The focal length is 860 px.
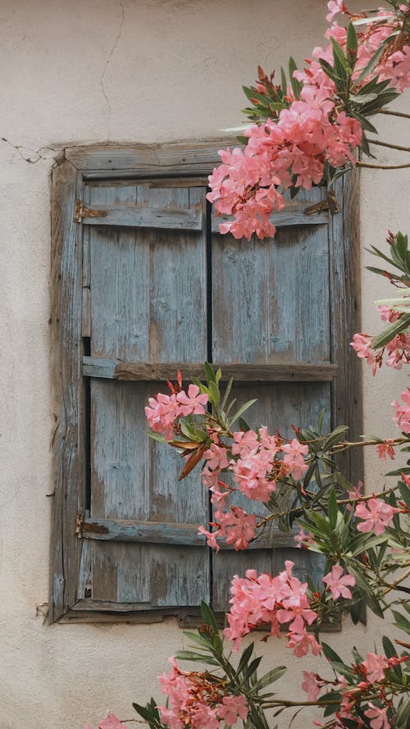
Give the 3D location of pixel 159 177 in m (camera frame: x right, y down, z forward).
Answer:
(-0.20, -0.81, 3.72)

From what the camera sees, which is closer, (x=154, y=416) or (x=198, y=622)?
(x=154, y=416)

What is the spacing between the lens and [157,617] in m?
3.62

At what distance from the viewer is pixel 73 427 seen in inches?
144

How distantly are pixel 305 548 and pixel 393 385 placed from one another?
766 millimetres

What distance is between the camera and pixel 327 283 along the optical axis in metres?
3.63

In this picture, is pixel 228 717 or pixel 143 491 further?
pixel 143 491

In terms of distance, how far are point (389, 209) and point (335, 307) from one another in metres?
0.48

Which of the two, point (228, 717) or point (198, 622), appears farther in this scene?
point (198, 622)

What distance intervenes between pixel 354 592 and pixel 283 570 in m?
0.79

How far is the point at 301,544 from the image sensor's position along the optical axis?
3.45m

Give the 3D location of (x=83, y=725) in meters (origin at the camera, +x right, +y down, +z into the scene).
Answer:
(-0.51, 1.51, 3.62)

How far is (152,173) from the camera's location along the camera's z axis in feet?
12.1

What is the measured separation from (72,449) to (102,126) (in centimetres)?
141

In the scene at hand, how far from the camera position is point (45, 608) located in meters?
3.66

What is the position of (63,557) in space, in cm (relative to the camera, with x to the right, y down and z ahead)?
(-60, 81, 364)

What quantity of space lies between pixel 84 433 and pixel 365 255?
141 centimetres

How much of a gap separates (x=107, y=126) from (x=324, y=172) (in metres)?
1.69

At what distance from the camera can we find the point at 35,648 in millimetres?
3654

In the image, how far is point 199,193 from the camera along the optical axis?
369cm

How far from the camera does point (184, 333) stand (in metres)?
3.66
